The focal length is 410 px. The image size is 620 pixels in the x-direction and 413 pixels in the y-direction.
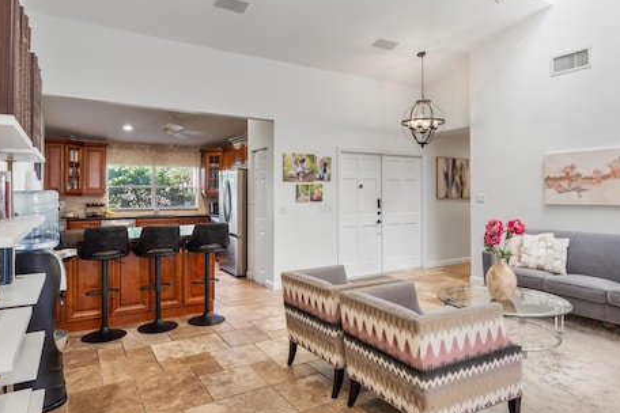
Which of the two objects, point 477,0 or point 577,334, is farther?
point 477,0

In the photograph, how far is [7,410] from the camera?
1370 mm

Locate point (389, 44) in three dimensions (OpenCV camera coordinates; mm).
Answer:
(1083, -2220, 5465)

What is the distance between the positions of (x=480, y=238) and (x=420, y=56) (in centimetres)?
280

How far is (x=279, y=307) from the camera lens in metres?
4.89

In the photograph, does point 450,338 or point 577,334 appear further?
point 577,334

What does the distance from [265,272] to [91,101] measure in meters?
3.10

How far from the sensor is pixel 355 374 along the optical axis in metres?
2.57

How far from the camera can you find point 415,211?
7124 millimetres

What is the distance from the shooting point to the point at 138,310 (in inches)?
170

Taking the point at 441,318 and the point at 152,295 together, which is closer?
the point at 441,318

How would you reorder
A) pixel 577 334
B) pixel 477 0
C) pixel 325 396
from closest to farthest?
1. pixel 325 396
2. pixel 577 334
3. pixel 477 0

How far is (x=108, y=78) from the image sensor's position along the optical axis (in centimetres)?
434

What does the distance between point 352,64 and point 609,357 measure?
4538mm

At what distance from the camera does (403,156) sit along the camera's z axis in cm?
694

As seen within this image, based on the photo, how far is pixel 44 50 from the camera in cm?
400

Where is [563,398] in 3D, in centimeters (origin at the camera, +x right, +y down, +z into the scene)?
(168, 127, 278)

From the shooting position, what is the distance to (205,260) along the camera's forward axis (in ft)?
14.2

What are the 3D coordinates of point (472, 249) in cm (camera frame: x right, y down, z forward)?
(240, 62, 608)

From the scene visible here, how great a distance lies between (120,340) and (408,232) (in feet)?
15.6

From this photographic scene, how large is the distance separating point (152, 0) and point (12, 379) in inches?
143

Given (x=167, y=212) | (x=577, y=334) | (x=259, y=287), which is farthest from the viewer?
(x=167, y=212)

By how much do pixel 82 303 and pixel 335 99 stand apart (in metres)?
4.20
